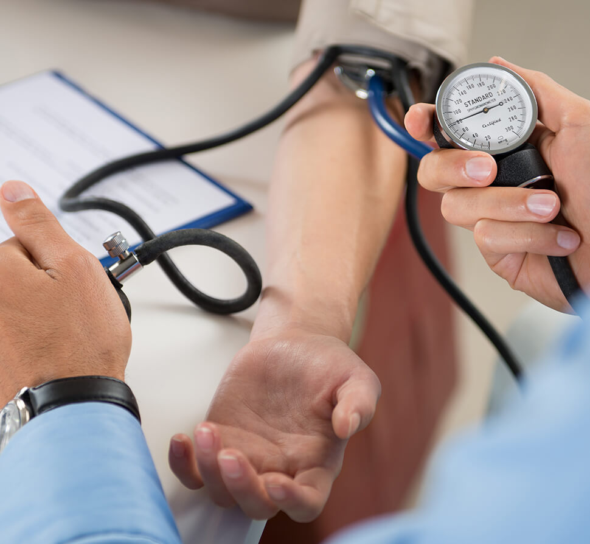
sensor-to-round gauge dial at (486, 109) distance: 21.7 inches.
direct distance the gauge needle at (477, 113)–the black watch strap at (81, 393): 11.0 inches.
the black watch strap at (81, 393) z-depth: 19.2 inches.
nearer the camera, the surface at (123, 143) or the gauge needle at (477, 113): The gauge needle at (477, 113).
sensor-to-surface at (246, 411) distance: 21.8 inches.
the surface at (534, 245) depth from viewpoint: 21.8 inches.
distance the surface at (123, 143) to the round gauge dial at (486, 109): 12.5 inches.
